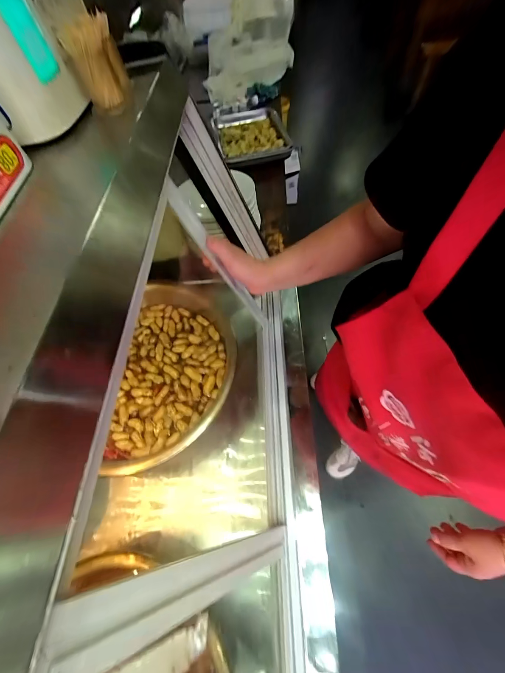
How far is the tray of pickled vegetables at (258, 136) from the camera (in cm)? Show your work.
Edges: (218, 143), (286, 131)
Real size ≈ 27.5 cm
Size in the image = √((286 − 218)² + (143 − 131)²) = 69 px
Focal length ≈ 270 px
Distance = focal length × real size ÷ size in the image = 270 × 27.5 ÷ 69 = 107.6 cm
